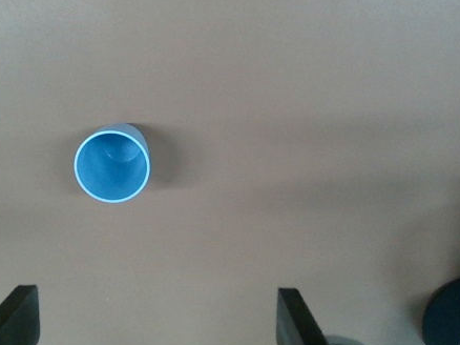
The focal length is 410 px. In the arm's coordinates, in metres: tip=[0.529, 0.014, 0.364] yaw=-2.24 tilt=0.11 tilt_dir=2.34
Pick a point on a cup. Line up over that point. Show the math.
Cup: at (112, 161)
Going straight down, the gripper lands at: (181, 131)
Error right in the picture ≈ -0.090 m
Error up in the picture ≈ -0.037 m
Picture right, in the arm's axes = (cos(yaw), sin(yaw)) = (cos(-2.24), sin(-2.24)) = (-0.620, -0.784)
Picture up, in the arm's axes = (-sin(yaw), cos(yaw)) = (0.784, -0.620)
Move = error right × picture right + error up × picture up = -0.090 × (-0.620, -0.784) + (-0.037) × (0.784, -0.620) = (0.027, 0.093) m
Target = tip + move = (0.529, 0.014) + (0.027, 0.093) = (0.556, 0.107) m
Distance to move = √(0.027² + 0.093²) = 0.097 m
Lined up before the move (within 0.02 m)? 0.097 ≥ 0.02, so no
